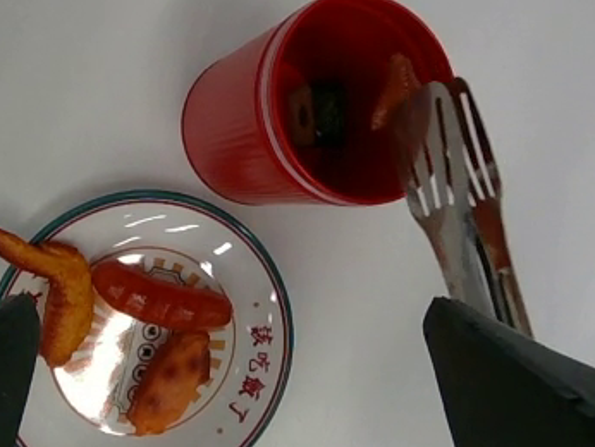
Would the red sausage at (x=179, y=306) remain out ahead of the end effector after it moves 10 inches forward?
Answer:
no
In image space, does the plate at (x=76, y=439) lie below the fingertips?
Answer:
yes
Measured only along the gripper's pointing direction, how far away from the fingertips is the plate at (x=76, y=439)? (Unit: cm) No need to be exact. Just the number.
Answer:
9
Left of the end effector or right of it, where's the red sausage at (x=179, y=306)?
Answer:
left
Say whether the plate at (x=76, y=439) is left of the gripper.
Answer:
yes
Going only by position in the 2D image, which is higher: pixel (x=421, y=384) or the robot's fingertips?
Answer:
the robot's fingertips
